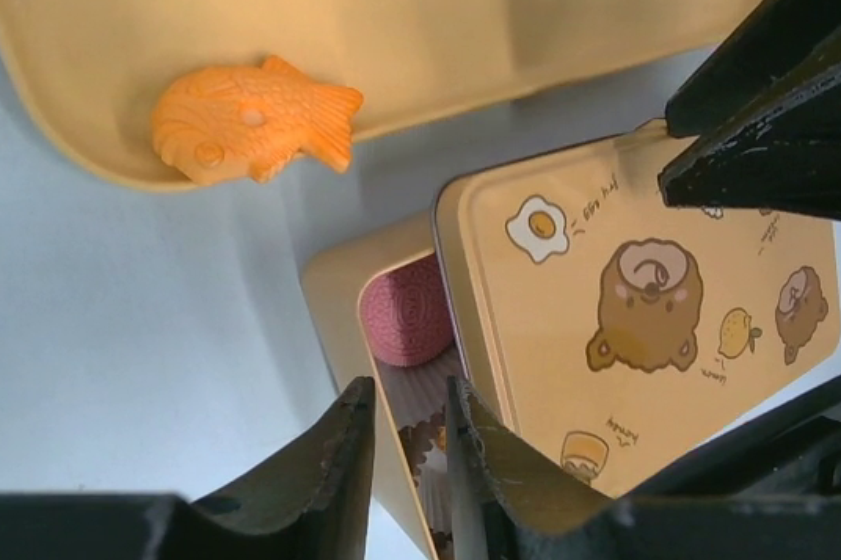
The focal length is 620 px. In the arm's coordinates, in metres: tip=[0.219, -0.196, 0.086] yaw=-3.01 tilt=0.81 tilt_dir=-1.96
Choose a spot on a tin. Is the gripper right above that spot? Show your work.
Tin: at (334, 286)
Going straight down, the gripper lands at: (341, 348)
Gap right in the picture ≈ 0.000 m
Gap up in the picture ≈ 0.019 m
Picture right, in the arm's axes = (cos(yaw), sin(yaw)) = (cos(-3.01), sin(-3.01)) = (-0.991, -0.131)
Picture up, in the arm's axes = (-sin(yaw), cos(yaw)) = (0.131, -0.991)
Move = gap right · picture right + gap up · picture up = 0.000 · (-0.991, -0.131) + 0.019 · (0.131, -0.991) = (0.002, -0.019) m
Goal = tip + move = (0.219, -0.196) + (0.002, -0.019) = (0.221, -0.215) m
Distance to move = √(0.002² + (-0.019)²) = 0.019 m
Lined up (within 0.02 m)? 0.019 < 0.02, so yes
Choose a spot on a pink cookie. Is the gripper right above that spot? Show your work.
Pink cookie: at (407, 314)
Going straight down, the gripper lands at: (341, 348)
Gap right in the picture ≈ 0.029 m
Gap up in the picture ≈ 0.005 m
Picture right, in the arm's axes = (cos(yaw), sin(yaw)) = (cos(-3.01), sin(-3.01)) = (-0.991, -0.131)
Picture up, in the arm's axes = (-sin(yaw), cos(yaw)) = (0.131, -0.991)
Move = gap right · picture right + gap up · picture up = 0.029 · (-0.991, -0.131) + 0.005 · (0.131, -0.991) = (-0.028, -0.009) m
Goal = tip + move = (0.219, -0.196) + (-0.028, -0.009) = (0.191, -0.205) m
Distance to move = √((-0.028)² + (-0.009)²) = 0.029 m
Lined up (within 0.02 m)? 0.029 ≥ 0.02, so no
